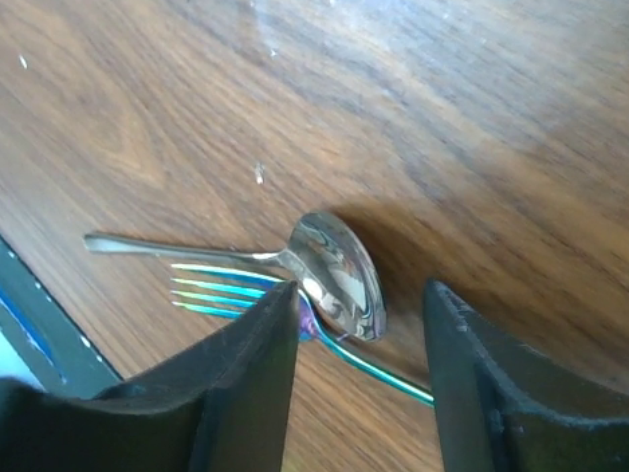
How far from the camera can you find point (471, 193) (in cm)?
13.1

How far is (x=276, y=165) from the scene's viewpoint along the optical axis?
175mm

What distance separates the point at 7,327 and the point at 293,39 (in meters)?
0.400

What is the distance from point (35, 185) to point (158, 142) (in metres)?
0.141

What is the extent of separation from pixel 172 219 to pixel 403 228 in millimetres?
117

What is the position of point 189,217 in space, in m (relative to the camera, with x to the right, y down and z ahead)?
(-0.050, -0.007, 0.221)

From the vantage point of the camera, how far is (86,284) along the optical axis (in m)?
0.320

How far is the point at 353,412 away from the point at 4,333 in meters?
0.374

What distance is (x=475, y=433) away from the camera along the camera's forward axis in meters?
0.077

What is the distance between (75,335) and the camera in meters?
0.360

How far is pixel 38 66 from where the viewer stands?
260 millimetres

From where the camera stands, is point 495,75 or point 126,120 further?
point 126,120

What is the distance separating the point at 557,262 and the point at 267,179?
0.098 meters

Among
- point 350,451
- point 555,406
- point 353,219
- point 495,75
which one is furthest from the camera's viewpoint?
point 350,451

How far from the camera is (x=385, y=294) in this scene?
0.534ft

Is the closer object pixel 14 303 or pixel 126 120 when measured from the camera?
pixel 126 120

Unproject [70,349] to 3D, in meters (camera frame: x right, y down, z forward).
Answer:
(-0.165, 0.077, 0.374)

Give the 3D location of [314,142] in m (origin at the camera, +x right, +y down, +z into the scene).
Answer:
(0.000, -0.028, 0.160)

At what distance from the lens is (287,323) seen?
0.412 feet

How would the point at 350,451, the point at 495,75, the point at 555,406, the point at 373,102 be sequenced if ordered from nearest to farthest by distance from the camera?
1. the point at 555,406
2. the point at 495,75
3. the point at 373,102
4. the point at 350,451

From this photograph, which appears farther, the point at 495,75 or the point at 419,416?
the point at 419,416

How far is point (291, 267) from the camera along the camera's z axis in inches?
6.62

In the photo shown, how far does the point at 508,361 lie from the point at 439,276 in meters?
0.062
